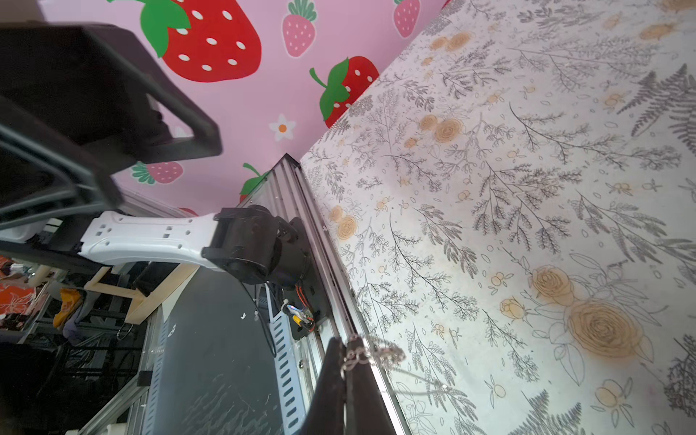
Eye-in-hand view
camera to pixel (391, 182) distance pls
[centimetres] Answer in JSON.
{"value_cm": 37.6}
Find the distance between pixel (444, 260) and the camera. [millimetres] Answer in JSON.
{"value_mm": 280}
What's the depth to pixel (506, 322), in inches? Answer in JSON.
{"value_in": 8.8}
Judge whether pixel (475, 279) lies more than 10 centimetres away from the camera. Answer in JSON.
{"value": true}
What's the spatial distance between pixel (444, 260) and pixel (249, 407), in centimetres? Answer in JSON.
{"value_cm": 33.5}
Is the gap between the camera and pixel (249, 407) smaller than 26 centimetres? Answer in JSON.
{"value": false}
